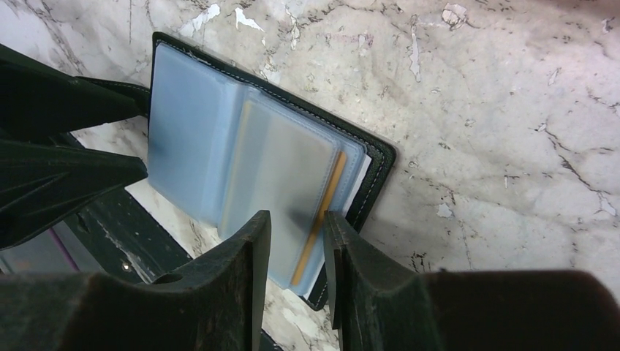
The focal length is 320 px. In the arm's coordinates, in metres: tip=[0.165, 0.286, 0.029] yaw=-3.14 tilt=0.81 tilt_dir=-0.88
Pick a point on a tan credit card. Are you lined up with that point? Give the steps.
Tan credit card: pixel (330, 186)
Spot straight below the gripper: (307, 211)
Error right in the picture ≈ 0.012 m
Error up in the picture ≈ 0.014 m
Picture right, in the arm's axes = (cos(yaw), sin(yaw)) = (cos(-3.14), sin(-3.14)) = (-1.000, -0.002)
Picture up, in the arm's axes = (-sin(yaw), cos(yaw)) = (0.002, -1.000)
Move = error right · picture right + error up · picture up = 0.012 · (-1.000, -0.002) + 0.014 · (0.002, -1.000) = (-0.012, -0.014) m
Goal = tip + move = (0.165, 0.286) + (-0.012, -0.014) = (0.153, 0.272) m
Length of the move = √((-0.012)² + (-0.014)²) = 0.018 m
Lined up (within 0.02 m)? 0.018 < 0.02, so yes
